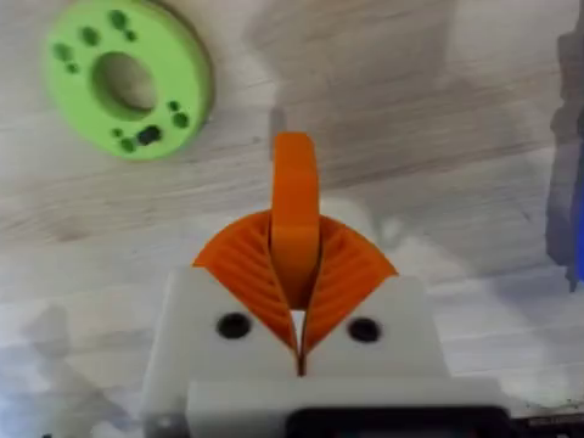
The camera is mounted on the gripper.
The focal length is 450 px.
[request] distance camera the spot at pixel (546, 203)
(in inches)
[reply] 11.0 inches
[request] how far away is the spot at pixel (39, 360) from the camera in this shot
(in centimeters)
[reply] 39.7 centimeters
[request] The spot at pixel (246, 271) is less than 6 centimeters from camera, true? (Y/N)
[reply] N
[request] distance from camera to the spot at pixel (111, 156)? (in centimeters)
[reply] 28.6 centimeters
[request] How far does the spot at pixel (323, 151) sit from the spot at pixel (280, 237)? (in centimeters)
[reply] 12.6 centimeters
